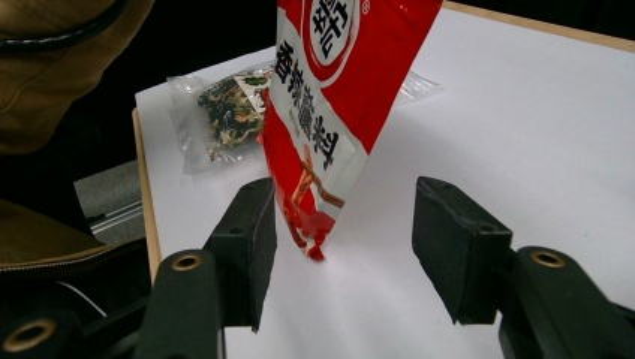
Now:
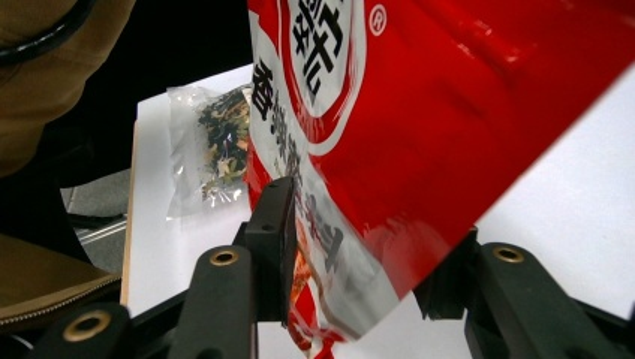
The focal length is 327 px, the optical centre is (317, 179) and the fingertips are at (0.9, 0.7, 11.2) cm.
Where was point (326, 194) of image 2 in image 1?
[330, 109]
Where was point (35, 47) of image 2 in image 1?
[81, 34]
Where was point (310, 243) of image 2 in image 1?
[314, 157]
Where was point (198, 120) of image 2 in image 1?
[197, 103]
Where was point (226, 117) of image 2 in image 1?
[223, 99]
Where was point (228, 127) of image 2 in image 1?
[226, 106]
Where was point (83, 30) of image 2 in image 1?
[118, 20]
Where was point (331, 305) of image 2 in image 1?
[328, 187]
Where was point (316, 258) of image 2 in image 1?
[318, 164]
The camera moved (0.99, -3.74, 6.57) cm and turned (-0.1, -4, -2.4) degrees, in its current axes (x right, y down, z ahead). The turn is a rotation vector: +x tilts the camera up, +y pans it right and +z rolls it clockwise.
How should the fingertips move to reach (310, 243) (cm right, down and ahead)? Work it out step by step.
In image 1: (314, 157)
Lens distortion: small
Without the rotation = (314, 157) rotated by (0.1, 4, 2.4) degrees = (338, 157)
Disparity in y = 157 - 243 = -86 px
Pixels from centre = 157 - 179 = -22 px
Depth = (focal length * move down - pixels from centre * move ahead) / disparity = (327 * (-3.74) - (-22) * 6.57) / (-86) = (-1222.98 - (-144.54)) / (-86) = -1078.44 / (-86) = 12.5 cm
Right of the camera = (x - centre x) * depth / focal length = (310 - 317) * 12.5 / 327 = -0.3 cm
Down from the camera = (y - centre y) * depth / focal length = (243 - 179) * 12.5 / 327 = 2.4 cm
Offset = (right, down, depth) - fingertips = (-0.3, 2.4, 12.5) - (0.9, 0.7, 11.2) = (-1.2, 1.7, 1.3) cm
Between the fingers? no
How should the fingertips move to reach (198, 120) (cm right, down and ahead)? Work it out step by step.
In image 1: (197, 103)
Lens distortion: small
Without the rotation = (197, 103) rotated by (0.1, 4, 2.4) degrees = (225, 100)
Disparity in x = 225 - 198 = 27 px
Pixels from centre = 225 - 317 = -92 px
Depth = (focal length * move right - pixels from centre * move ahead) / disparity = (327 * 0.99 - (-92) * 6.57) / 27 = (323.73 - (-604.44)) / 27 = 928.17 / 27 = 34.4 cm
Right of the camera = (x - centre x) * depth / focal length = (198 - 317) * 34.4 / 327 = -12.5 cm
Down from the camera = (y - centre y) * depth / focal length = (120 - 179) * 34.4 / 327 = -6.2 cm
Offset = (right, down, depth) - fingertips = (-12.5, -6.2, 34.4) - (0.9, 0.7, 11.2) = (-13.4, -6.9, 23.2) cm
Between the fingers? no
